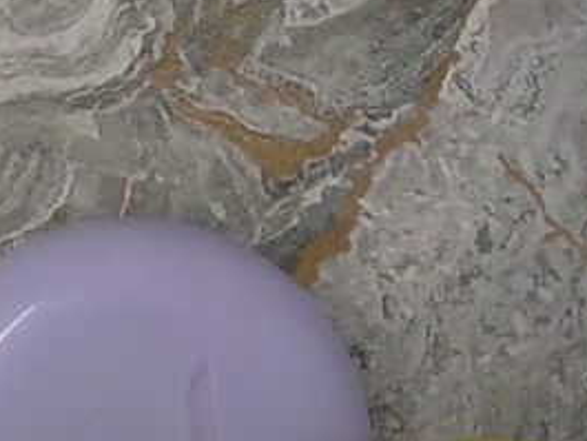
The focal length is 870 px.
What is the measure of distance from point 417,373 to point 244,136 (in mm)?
36

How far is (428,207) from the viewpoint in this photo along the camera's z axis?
11.2 cm

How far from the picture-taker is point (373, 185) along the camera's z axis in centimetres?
11.0

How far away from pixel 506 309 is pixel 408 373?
0.050 feet

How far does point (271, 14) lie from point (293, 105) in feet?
0.038

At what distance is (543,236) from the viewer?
117 millimetres

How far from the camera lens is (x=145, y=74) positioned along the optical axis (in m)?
0.101

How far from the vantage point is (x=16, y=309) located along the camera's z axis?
3.10 inches

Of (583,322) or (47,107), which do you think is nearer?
(47,107)

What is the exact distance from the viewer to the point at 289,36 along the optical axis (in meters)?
0.107

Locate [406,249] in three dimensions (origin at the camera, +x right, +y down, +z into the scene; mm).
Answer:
(14, 3, 111)

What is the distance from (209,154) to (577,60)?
0.051 meters

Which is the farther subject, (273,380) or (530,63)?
(530,63)

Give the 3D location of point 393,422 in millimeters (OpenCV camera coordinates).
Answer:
(12, 24, 110)

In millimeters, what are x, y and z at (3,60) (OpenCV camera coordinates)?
(-34, -19, 96)

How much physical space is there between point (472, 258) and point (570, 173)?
0.018 metres

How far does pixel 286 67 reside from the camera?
107mm

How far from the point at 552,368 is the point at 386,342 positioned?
2.3 centimetres

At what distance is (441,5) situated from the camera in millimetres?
114

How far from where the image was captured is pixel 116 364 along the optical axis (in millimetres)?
80

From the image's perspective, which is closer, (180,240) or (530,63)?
(180,240)
